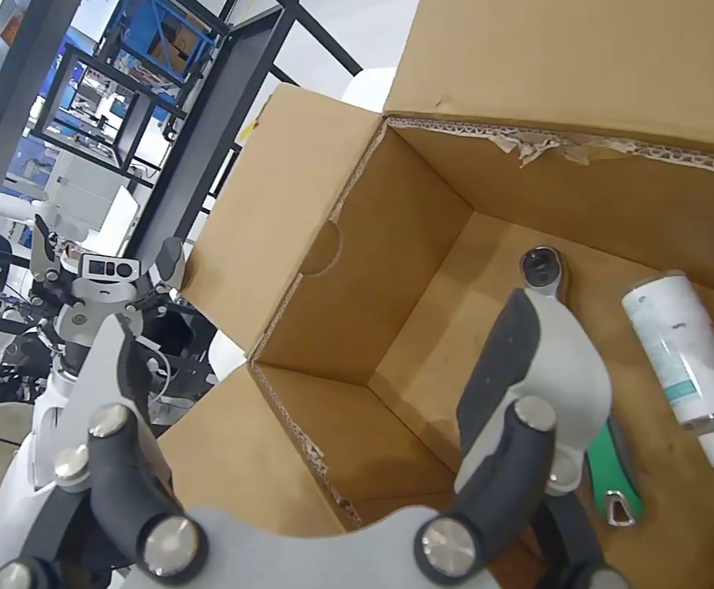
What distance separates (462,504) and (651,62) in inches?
7.97

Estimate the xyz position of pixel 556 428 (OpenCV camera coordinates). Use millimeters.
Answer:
(40, 27, 79)

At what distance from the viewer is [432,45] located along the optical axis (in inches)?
10.15

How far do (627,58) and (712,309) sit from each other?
184mm

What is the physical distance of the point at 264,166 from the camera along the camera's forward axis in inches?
13.90

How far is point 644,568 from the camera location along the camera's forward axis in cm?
24.3

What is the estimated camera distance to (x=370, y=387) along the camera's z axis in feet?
1.367

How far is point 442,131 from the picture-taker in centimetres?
24.7

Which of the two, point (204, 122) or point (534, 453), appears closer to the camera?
point (534, 453)

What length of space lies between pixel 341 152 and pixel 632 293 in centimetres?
22.9

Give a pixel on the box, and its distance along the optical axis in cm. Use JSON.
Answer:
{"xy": [377, 239], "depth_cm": 33.2}

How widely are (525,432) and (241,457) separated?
0.240m

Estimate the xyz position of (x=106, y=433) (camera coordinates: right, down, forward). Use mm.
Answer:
(-51, 29, 73)

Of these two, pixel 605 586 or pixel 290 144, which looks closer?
pixel 605 586

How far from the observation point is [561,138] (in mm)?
194

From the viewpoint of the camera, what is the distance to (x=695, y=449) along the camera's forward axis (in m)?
0.241

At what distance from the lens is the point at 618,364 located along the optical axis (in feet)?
0.916

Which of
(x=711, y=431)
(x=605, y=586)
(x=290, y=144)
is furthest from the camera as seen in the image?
(x=290, y=144)
